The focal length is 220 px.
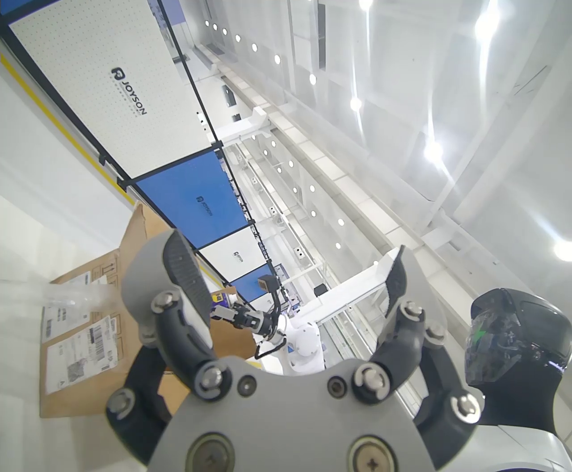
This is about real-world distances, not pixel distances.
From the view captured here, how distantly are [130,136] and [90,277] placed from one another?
225.0 cm

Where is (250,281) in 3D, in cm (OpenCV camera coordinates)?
(-97.3, 108.5, 503.5)

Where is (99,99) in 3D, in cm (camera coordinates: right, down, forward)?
(-163.1, -114.8, 168.0)

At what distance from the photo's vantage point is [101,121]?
5.882 feet

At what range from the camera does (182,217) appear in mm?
2931

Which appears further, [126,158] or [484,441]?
[126,158]

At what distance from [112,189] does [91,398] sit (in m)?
2.44

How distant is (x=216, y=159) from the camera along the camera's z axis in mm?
2541

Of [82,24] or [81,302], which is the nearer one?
[81,302]

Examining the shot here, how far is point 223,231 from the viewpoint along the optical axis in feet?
11.53

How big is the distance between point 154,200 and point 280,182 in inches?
223.57

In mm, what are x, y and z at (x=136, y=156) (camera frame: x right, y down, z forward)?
(-1603, -821, 2128)

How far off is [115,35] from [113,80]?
328 mm

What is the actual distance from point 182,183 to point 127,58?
1249 mm

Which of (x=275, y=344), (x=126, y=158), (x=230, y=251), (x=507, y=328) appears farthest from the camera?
(x=230, y=251)

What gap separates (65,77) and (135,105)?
0.50m

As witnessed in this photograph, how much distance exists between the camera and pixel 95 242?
1483 millimetres

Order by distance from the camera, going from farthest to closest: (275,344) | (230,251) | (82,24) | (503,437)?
(230,251) > (82,24) > (275,344) > (503,437)

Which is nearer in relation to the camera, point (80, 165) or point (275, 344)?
point (275, 344)

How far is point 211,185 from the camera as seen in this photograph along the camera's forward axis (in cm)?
277.3

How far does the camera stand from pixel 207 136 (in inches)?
91.40

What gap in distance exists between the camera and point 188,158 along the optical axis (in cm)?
237.3

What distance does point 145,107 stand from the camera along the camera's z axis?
186.9cm
